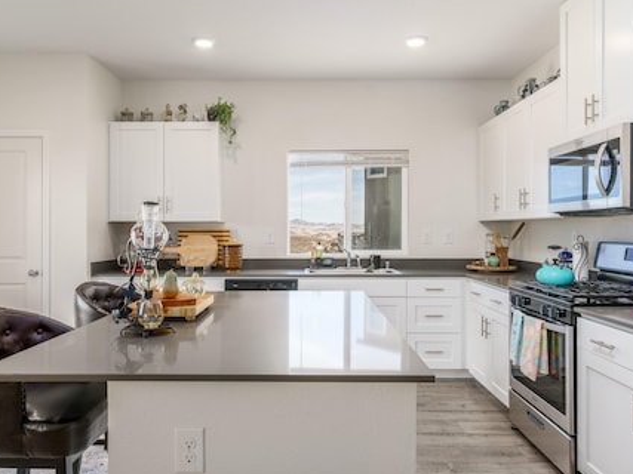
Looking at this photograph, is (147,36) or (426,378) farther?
(147,36)

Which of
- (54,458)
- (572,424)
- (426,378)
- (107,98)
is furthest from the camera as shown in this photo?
(107,98)

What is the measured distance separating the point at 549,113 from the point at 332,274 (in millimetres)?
2057

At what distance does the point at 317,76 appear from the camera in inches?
195

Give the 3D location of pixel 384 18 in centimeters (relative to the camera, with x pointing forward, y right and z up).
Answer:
(367, 47, 148)

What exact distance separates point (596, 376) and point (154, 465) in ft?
6.50

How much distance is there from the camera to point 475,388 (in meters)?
4.23

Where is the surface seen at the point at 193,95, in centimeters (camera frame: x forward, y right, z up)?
(510, -117, 134)

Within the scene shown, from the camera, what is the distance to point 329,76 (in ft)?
16.3

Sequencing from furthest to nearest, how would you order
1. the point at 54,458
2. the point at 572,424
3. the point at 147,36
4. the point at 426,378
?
the point at 147,36
the point at 572,424
the point at 54,458
the point at 426,378

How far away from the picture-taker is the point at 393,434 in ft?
4.43

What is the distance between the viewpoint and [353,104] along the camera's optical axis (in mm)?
5100

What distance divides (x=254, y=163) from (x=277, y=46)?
1228 mm

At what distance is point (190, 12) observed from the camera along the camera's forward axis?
3.61 m

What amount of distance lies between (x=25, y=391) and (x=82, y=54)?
11.9 ft

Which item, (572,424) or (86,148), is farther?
(86,148)

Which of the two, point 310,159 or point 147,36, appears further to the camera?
point 310,159

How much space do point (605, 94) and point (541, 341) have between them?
1.38 metres

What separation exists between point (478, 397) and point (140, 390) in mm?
3251

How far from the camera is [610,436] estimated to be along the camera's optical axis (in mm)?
2230

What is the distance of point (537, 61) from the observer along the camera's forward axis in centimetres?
450

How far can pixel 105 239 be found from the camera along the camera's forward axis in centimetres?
476

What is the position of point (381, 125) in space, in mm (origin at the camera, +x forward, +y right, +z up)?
(5105, 627, 1064)
